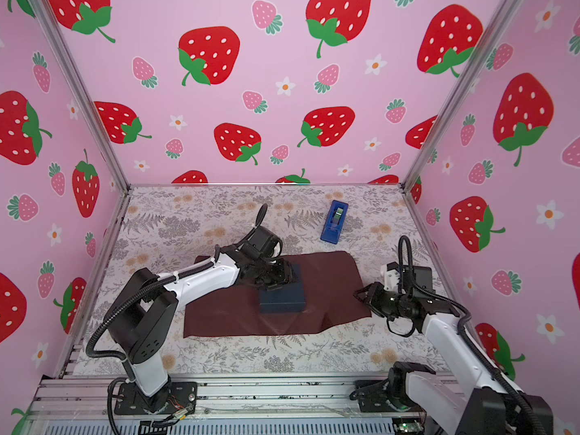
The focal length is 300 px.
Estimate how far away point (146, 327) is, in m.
0.46
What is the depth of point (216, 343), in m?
0.84
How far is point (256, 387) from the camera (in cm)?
78.1
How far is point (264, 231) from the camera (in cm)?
70.3
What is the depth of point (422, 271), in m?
0.68
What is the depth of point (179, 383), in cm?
77.1
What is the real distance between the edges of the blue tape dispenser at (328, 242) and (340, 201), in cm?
16.5
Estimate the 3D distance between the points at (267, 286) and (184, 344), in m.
0.30
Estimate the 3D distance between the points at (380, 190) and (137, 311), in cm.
107.2
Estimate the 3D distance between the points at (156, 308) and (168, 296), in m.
0.03
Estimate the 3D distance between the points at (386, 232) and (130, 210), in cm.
97.6
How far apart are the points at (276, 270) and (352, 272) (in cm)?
30.8
